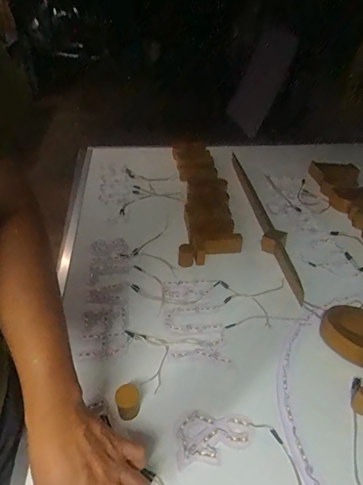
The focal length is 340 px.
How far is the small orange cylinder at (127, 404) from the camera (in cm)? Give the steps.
Edges: (128, 383), (128, 420)
True span ≈ 5.4 cm
Span in the image = 420 - 383 = 37 px
Distance = focal length · true span / span in the image = 340 · 5.4 / 37 = 49.6 cm
